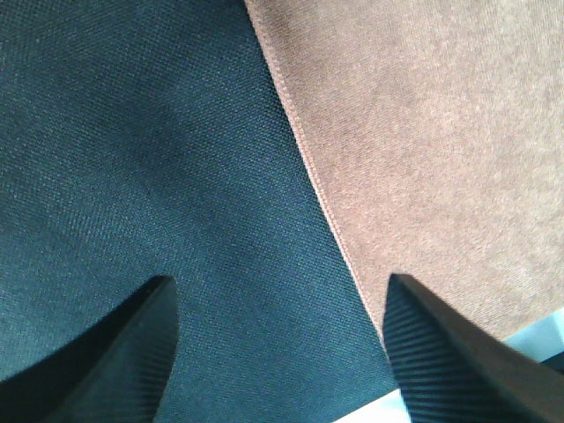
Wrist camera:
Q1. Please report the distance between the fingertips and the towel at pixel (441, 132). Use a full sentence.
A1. The gap from the gripper tips to the towel at pixel (441, 132) is around 14.9 cm.

